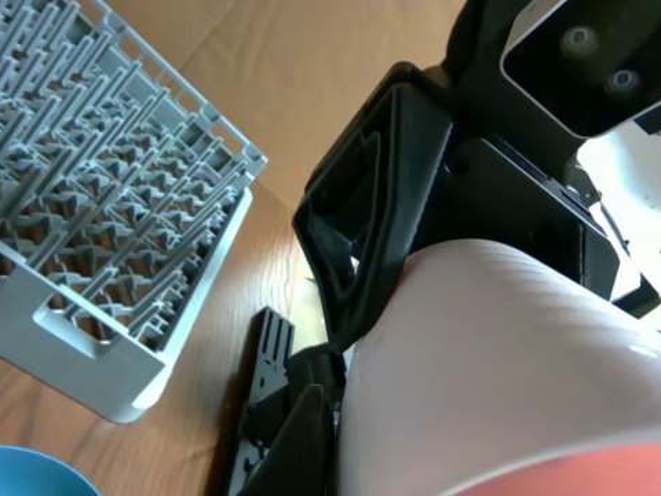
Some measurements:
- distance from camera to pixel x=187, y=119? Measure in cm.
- I'd estimate 73 cm.
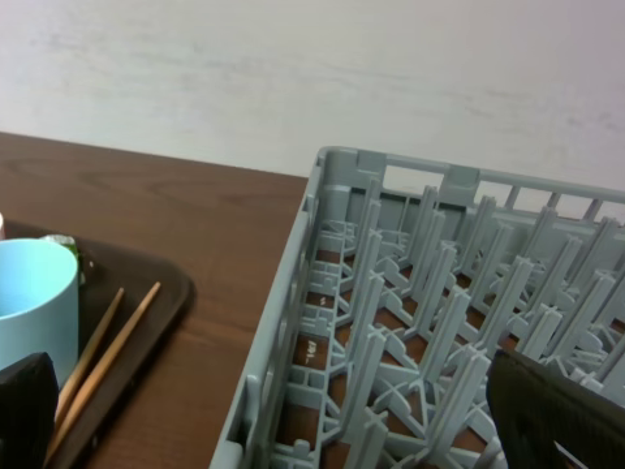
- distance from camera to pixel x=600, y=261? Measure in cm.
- I'd estimate 42 cm.
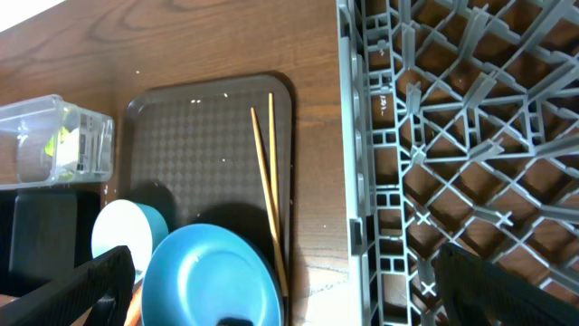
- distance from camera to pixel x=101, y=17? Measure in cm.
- I'd estimate 55 cm.
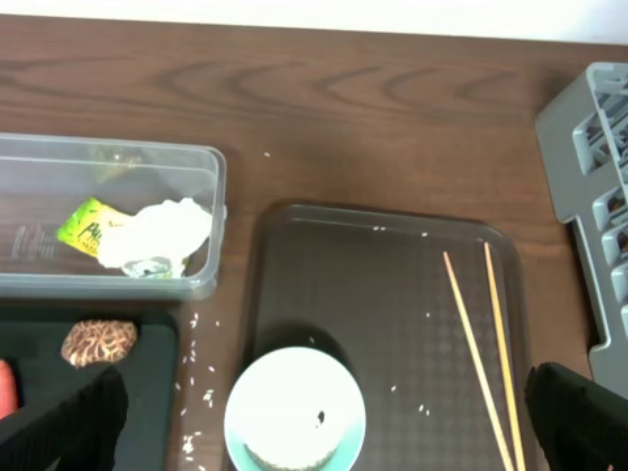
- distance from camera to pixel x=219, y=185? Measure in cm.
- I'd estimate 39 cm.
